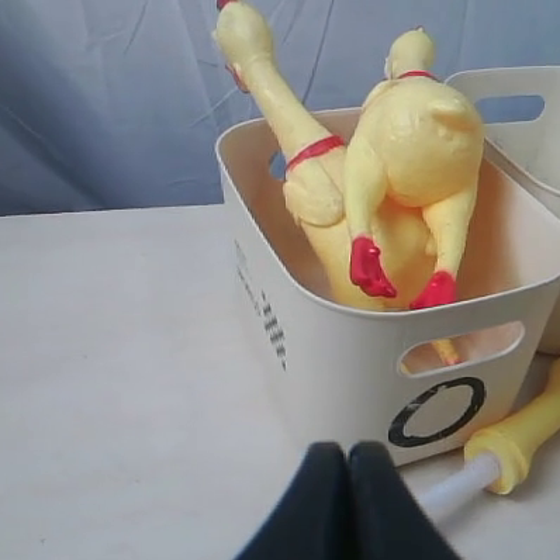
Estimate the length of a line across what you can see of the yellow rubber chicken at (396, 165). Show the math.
True span ≈ 8.5 cm
Endpoints: (346, 157), (478, 178)
Span in the image = √((478 - 346)² + (178 - 157)²) = 134 px
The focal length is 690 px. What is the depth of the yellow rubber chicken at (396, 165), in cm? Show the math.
Depth = focal length × true span / span in the image = 690 × 8.5 / 134 = 43.8 cm
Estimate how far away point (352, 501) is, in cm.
9.8
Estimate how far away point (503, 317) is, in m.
0.373
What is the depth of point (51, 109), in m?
0.812
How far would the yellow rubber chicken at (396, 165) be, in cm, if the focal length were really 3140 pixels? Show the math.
Depth = focal length × true span / span in the image = 3140 × 8.5 / 134 = 199.2 cm
